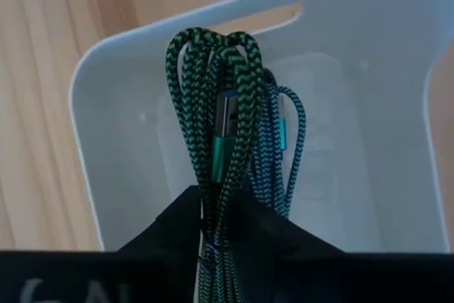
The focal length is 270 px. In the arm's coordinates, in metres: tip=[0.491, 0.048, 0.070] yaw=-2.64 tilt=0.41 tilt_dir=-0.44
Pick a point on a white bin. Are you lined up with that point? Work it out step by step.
White bin: pixel (353, 55)
Spot straight below the gripper: (219, 201)
Offset right in the image ≈ 0.066 m
Offset up in the image ≈ 0.073 m
Image right, in the arm's axes = (cos(yaw), sin(yaw)) = (cos(-2.64), sin(-2.64)) = (-0.877, -0.481)
Image up, in the arm's axes = (-sin(yaw), cos(yaw)) = (0.481, -0.877)
Move = offset right × image right + offset up × image up = 0.066 × (-0.877, -0.481) + 0.073 × (0.481, -0.877) = (-0.023, -0.096) m
Goal = tip + move = (0.491, 0.048) + (-0.023, -0.096) = (0.468, -0.048) m
Length of the move = √((-0.023)² + (-0.096)²) = 0.099 m
Lined up (within 0.02 m)? 0.099 ≥ 0.02, so no
